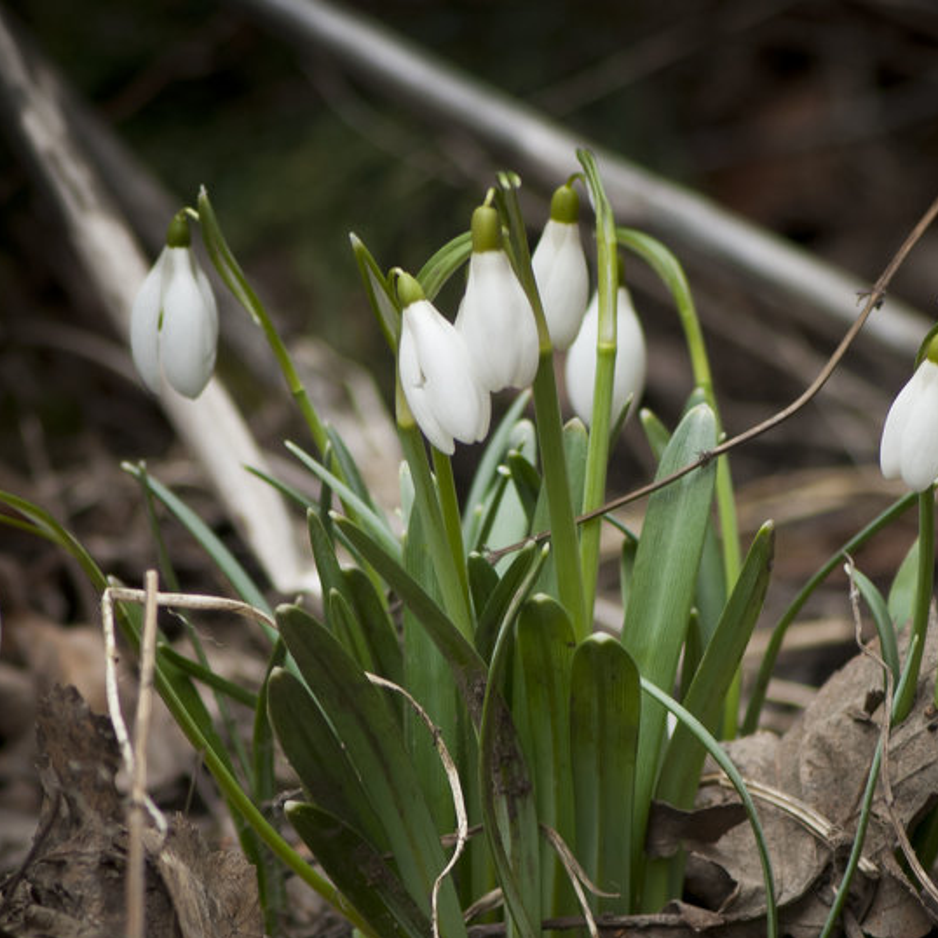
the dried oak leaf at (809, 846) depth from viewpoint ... 26.0 centimeters
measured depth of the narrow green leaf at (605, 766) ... 25.4 centimeters
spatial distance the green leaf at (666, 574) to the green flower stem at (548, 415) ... 3.4 centimeters
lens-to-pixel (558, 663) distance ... 24.7 centimeters
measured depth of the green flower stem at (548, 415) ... 23.6 centimeters
